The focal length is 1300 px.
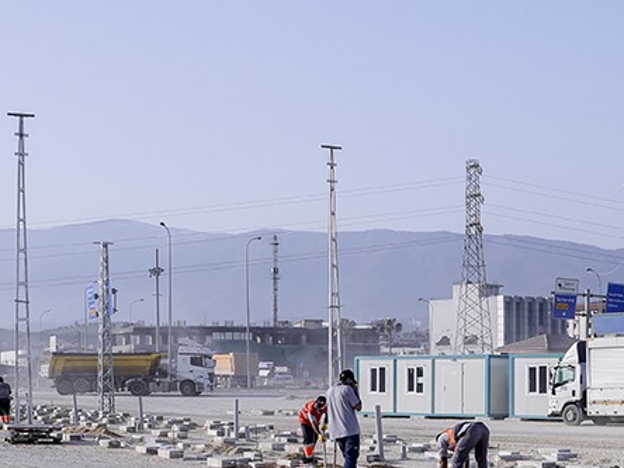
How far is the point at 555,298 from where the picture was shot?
2777 inches

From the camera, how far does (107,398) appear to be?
5223 centimetres

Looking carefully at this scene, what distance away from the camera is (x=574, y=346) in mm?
39414

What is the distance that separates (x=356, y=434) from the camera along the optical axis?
1678cm

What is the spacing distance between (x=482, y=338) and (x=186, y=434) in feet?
83.7

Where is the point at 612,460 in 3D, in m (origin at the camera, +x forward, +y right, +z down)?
(23.77, 5.63, 4.25)

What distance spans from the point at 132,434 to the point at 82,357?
44.8 meters

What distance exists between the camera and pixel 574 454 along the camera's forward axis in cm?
2482

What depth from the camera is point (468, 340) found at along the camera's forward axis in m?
66.9

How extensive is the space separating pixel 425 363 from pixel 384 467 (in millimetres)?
24324

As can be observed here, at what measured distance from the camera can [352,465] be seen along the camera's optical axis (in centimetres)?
1663

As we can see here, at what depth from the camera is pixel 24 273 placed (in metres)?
32.1

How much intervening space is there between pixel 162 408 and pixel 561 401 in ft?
71.9

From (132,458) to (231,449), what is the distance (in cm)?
310

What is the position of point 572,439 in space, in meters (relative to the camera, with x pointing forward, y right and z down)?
(31.32, 6.42, 5.06)

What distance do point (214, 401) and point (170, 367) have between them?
10330mm

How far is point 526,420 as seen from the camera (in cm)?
4202

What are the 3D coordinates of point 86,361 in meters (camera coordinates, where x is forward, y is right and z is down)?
(76.83, -13.03, 7.51)
